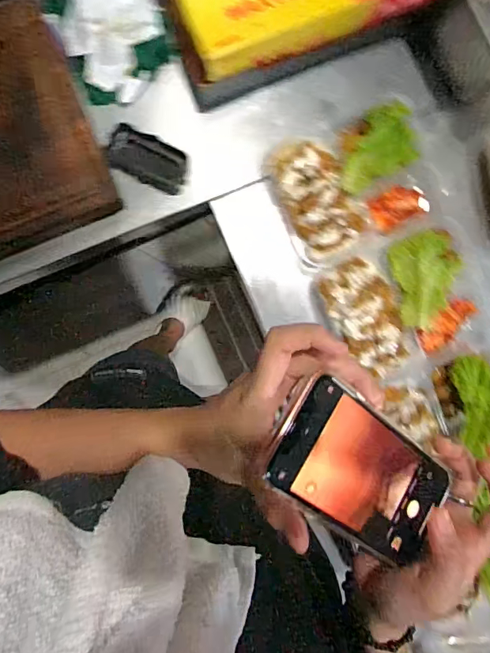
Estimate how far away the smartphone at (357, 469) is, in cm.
28.8
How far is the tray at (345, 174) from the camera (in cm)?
62.3
